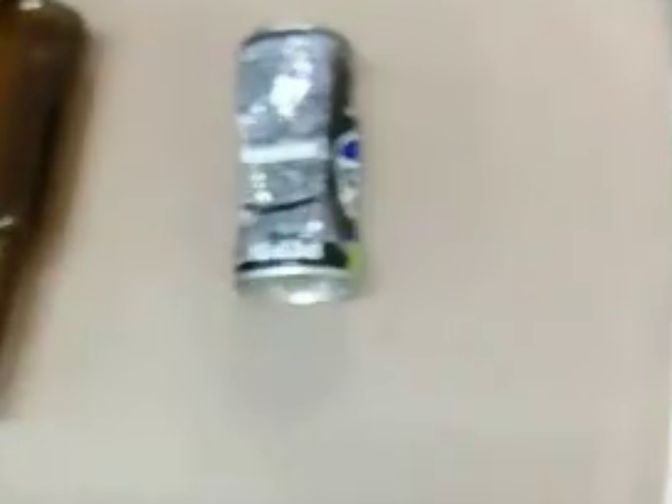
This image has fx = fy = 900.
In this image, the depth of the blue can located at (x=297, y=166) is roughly 36.0 centimeters.
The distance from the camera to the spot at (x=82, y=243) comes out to 40.4 centimeters.
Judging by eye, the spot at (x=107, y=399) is 38.4 centimeters from the camera.
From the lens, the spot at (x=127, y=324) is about 39.2 centimeters away.
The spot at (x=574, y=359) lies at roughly 37.6 centimeters from the camera.
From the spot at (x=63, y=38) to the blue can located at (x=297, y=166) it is 13.0 centimeters.
